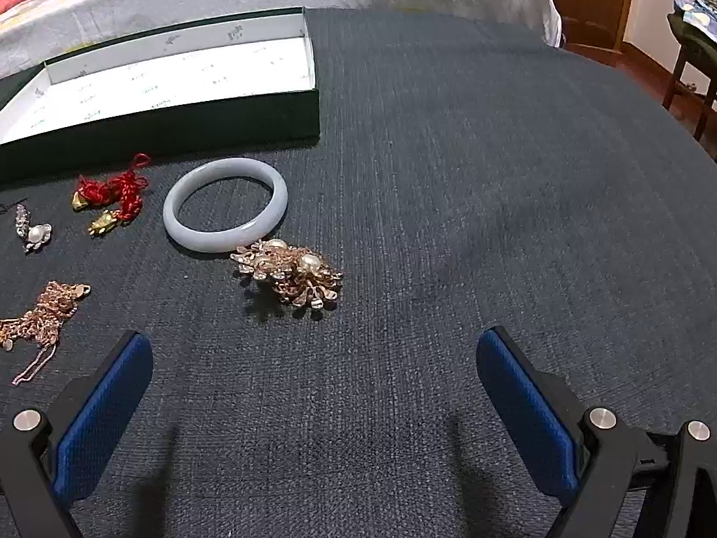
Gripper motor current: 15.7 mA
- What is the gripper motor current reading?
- 15.7 mA
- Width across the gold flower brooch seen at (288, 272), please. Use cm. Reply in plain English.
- A gripper closing on the gold flower brooch seen at (288, 272) needs an opening of about 2.3 centimetres.
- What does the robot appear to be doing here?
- Picking up or sorting jewelry
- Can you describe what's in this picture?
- Several pieces of jewelry, including a pale bangle, a gold-toned flower-like ornament, a tangled chain and red-corded trinkets, lie on a dark cloth near an open green box with a white inside, with gripper fingers at the lower edges.
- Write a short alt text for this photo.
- A two-fingered gripper over a dark cloth with jewelry and an open box on it.
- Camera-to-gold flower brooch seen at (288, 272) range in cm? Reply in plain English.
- In this image, the depth of the gold flower brooch seen at (288, 272) is roughly 16.6 centimetres.
